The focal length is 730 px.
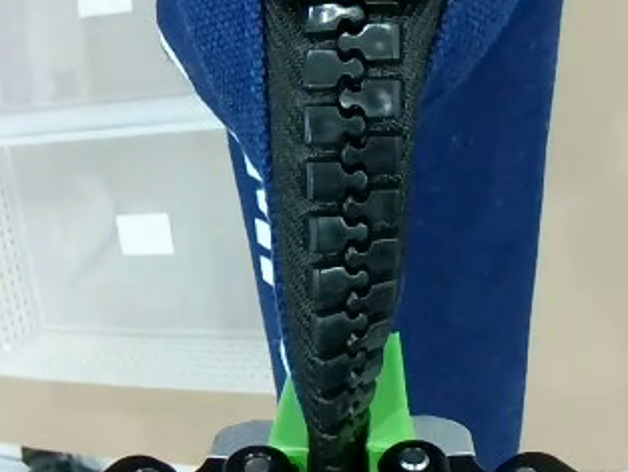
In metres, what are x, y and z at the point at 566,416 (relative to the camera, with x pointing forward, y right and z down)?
(0.582, 0.213, 0.157)

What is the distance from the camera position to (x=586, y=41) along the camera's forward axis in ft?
1.607

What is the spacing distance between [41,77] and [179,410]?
330 mm

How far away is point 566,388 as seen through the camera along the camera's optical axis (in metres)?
0.575

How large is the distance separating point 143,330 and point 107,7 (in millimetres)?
287

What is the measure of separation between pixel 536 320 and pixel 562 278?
0.041 meters

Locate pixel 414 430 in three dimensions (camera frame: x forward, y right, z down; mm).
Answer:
(114, 16, 32)

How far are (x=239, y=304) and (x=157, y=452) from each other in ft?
0.653

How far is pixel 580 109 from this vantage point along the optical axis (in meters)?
0.506

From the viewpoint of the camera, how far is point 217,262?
61.0cm

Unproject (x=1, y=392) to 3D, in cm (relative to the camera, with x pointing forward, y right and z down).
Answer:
(72.4, -33.6, 17.3)

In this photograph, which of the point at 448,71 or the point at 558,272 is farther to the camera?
the point at 558,272

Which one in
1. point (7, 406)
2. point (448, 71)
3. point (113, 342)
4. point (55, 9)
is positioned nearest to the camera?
point (448, 71)

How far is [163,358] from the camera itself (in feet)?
2.006

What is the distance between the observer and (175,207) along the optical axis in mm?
604

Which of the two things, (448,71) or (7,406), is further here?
(7,406)

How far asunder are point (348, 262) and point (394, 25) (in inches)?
1.23

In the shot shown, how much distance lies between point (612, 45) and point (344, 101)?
0.467 metres

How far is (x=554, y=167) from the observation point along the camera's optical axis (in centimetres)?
52.4

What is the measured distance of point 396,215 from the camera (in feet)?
0.309

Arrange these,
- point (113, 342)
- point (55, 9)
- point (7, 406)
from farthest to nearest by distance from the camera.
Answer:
point (7, 406)
point (113, 342)
point (55, 9)

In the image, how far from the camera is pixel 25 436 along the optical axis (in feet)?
2.412

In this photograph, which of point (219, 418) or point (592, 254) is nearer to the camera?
point (592, 254)
